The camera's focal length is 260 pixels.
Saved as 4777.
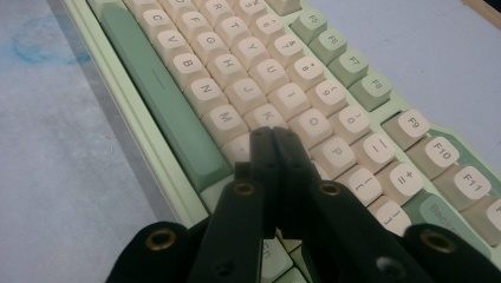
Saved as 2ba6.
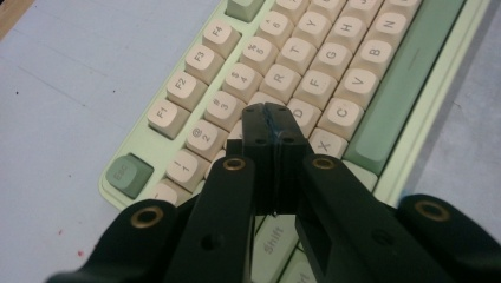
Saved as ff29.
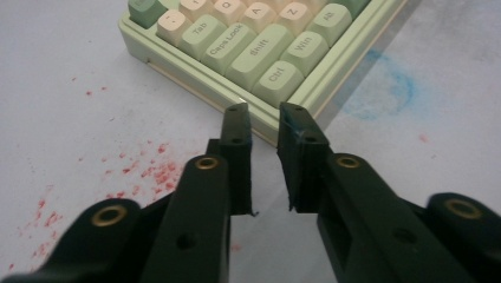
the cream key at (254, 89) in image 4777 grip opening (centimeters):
1.6
